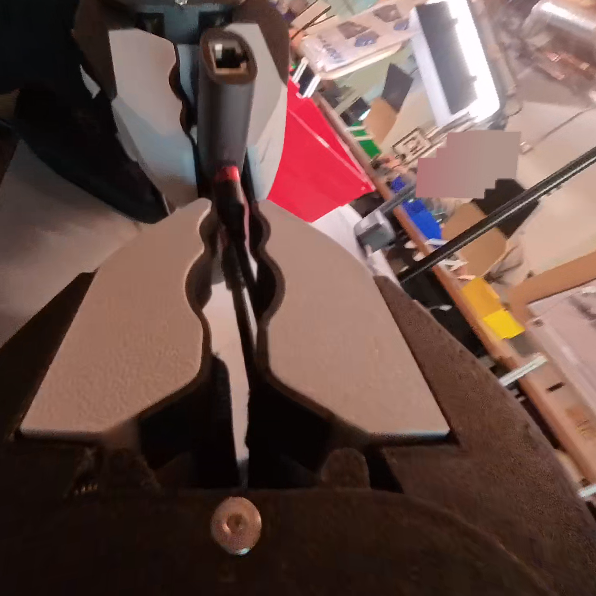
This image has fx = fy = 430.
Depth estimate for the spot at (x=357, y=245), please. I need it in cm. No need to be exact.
around 83 cm
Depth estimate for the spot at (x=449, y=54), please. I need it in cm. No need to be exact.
around 84 cm
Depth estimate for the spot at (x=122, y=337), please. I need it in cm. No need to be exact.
around 8 cm
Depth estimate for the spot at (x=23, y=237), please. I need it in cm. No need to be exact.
around 18 cm
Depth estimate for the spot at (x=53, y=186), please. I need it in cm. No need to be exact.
around 22 cm
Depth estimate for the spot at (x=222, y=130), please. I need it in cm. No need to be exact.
around 13 cm
